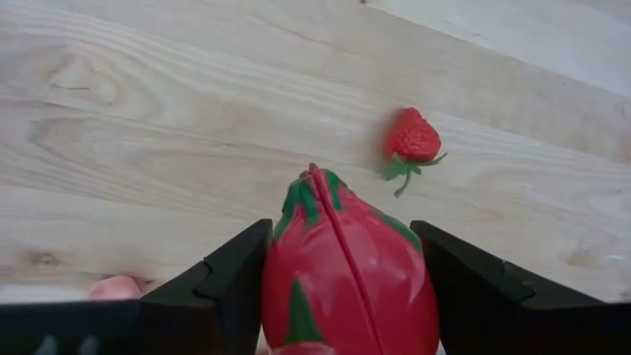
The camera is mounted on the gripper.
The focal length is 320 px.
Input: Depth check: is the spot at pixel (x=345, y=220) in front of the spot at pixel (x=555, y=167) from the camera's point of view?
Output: yes
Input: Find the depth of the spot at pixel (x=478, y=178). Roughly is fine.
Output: about 24 cm
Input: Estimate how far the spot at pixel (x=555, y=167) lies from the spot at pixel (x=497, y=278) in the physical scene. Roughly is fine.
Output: about 25 cm
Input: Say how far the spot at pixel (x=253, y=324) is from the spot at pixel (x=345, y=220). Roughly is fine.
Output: about 3 cm
